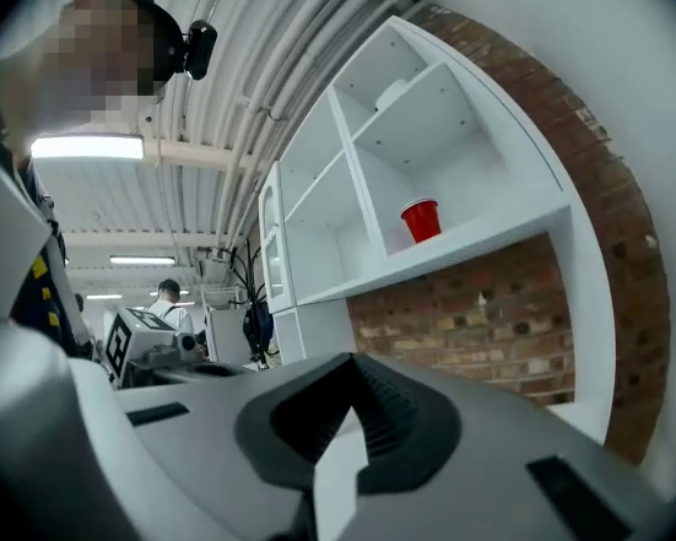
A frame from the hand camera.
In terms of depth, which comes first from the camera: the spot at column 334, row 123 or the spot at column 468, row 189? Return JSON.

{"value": "spot at column 468, row 189"}

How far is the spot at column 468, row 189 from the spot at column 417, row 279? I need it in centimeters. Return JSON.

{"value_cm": 33.2}

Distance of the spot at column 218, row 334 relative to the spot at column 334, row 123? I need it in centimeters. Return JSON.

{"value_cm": 259.7}

